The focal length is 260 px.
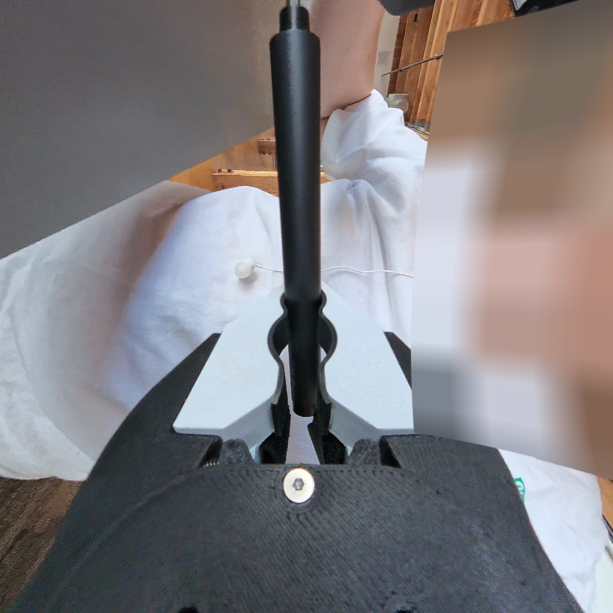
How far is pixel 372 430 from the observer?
0.06m

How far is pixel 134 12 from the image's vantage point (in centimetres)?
13.8

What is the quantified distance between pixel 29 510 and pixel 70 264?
1296 millimetres

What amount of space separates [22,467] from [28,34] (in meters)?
0.31

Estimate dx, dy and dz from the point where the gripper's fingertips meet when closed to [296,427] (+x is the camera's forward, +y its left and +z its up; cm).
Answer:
(3.1, 0.7, -10.1)

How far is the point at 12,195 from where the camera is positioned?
0.09 metres

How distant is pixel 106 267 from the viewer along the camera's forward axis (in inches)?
7.30

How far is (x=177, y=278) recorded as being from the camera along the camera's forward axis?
190mm

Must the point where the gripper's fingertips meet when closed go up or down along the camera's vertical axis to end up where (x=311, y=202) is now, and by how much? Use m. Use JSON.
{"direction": "up", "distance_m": 0.025}

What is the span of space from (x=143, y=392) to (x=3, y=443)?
0.15 m

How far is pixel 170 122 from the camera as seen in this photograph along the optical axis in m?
0.18

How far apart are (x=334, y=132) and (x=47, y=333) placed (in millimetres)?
321

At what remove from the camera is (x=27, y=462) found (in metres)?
0.22

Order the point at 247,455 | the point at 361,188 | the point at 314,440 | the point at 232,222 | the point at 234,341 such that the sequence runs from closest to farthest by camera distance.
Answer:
the point at 247,455 < the point at 234,341 < the point at 314,440 < the point at 232,222 < the point at 361,188

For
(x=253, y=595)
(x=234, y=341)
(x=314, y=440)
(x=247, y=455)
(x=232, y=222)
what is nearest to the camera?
(x=253, y=595)

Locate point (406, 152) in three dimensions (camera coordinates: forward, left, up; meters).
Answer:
(0.295, -0.115, 0.177)

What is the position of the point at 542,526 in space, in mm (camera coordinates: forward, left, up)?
(193, -177, -165)

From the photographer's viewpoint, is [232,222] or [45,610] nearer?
[45,610]

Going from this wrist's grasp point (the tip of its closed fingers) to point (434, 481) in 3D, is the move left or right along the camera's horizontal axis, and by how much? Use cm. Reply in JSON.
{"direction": "right", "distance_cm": 2.7}

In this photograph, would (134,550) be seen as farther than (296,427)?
No

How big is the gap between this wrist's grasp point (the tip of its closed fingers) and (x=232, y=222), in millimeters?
116

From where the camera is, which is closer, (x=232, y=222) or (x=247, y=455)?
(x=247, y=455)

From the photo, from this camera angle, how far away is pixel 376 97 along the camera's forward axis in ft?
0.86

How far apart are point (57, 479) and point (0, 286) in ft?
4.00

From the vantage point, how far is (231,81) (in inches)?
11.00

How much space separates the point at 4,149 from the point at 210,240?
12.6cm

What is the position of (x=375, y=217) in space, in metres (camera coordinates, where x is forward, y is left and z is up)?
(0.275, -0.074, 0.095)
